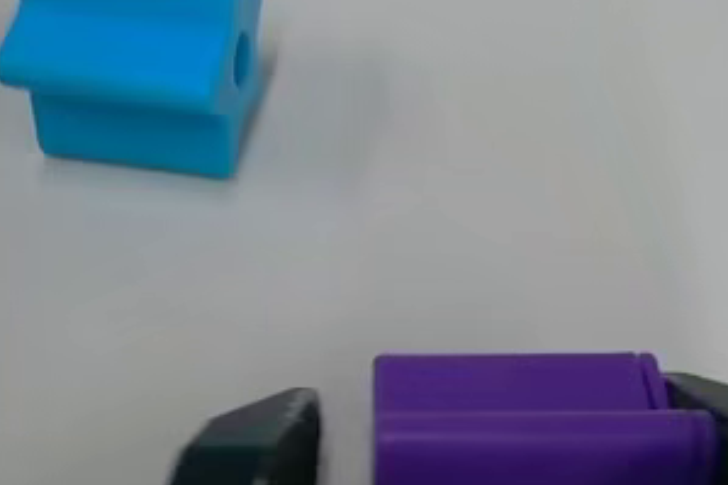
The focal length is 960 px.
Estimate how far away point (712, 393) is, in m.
0.088
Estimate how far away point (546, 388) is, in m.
0.092
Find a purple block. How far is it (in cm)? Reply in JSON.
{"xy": [536, 481], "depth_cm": 8.2}
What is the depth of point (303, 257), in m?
0.133
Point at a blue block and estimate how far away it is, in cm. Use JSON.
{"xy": [127, 45], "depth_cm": 12.7}
